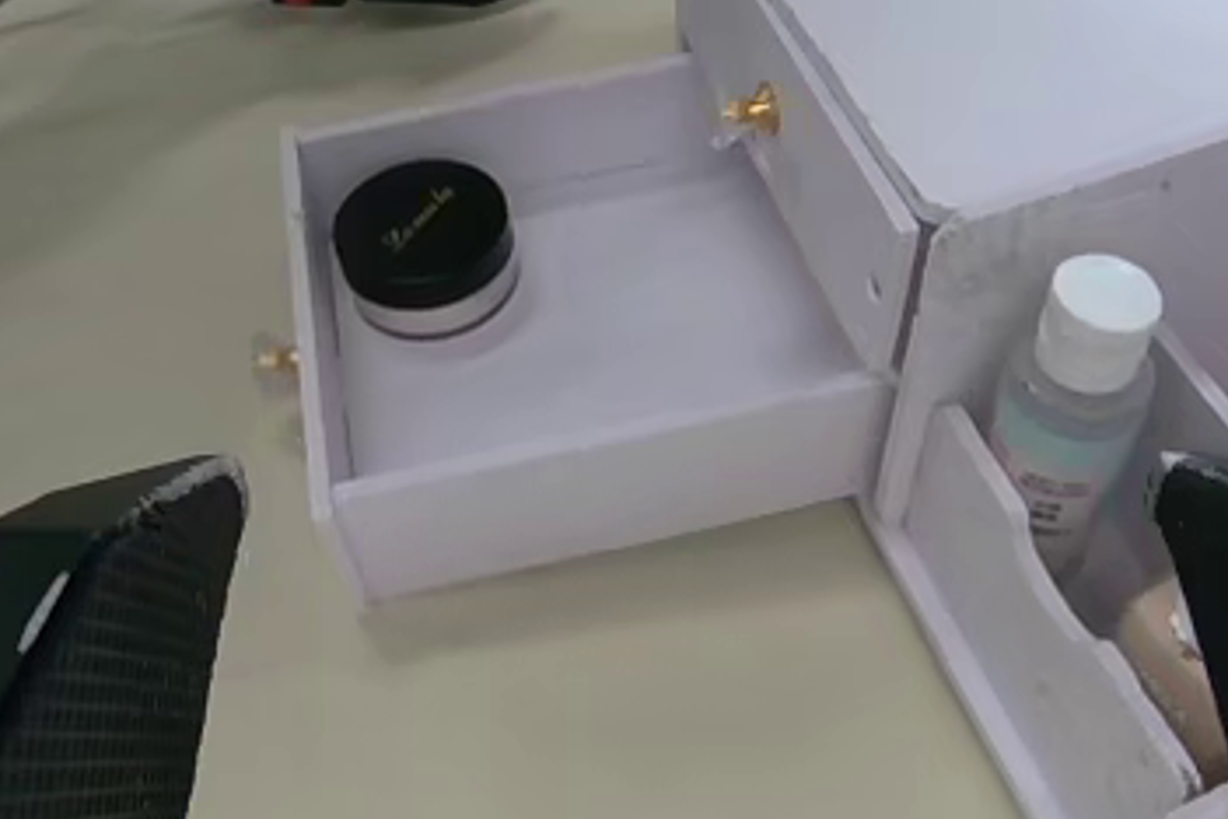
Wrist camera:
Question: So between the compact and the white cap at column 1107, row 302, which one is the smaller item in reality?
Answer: The white cap.

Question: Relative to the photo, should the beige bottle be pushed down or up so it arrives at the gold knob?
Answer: Up.

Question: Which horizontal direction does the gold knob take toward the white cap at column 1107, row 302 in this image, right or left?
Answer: Right.

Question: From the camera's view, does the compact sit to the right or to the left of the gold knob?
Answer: Left.

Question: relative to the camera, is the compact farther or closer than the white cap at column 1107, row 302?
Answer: Farther.

